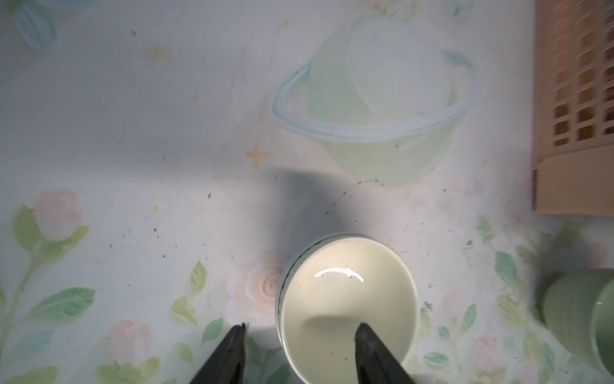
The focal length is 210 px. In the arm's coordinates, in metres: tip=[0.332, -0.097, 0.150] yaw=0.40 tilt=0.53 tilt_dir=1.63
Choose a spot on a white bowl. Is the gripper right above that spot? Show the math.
White bowl: at (348, 284)
Where the gripper would land: (275, 258)
Gap right in the image ≈ 0.077 m
Gap up in the image ≈ -0.026 m
Image right, in the arm's axes = (cos(yaw), sin(yaw)) = (cos(0.40), sin(0.40)) = (0.921, 0.389)
Image up, in the arm's axes = (-sin(yaw), cos(yaw)) = (-0.389, 0.921)
Move = gap right · image right + gap up · image up = 0.077 · (0.921, 0.389) + (-0.026) · (-0.389, 0.921) = (0.081, 0.006) m
Target = tip + move = (0.332, -0.097) + (0.081, 0.006) = (0.413, -0.091) m
Distance to move = √(0.081² + 0.006²) = 0.081 m
Lined up (within 0.02 m)? 0.081 ≥ 0.02, so no
